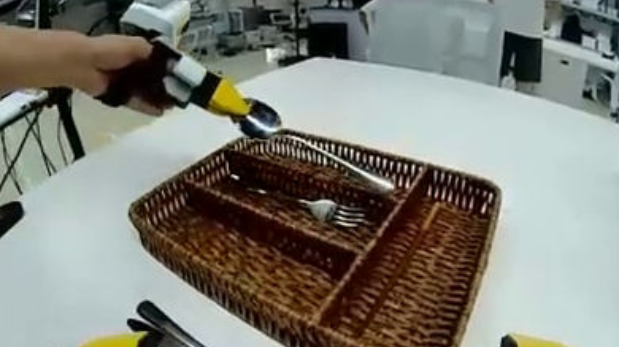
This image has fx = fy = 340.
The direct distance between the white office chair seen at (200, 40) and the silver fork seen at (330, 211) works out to 4231 mm.
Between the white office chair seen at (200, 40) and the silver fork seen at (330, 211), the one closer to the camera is the silver fork.
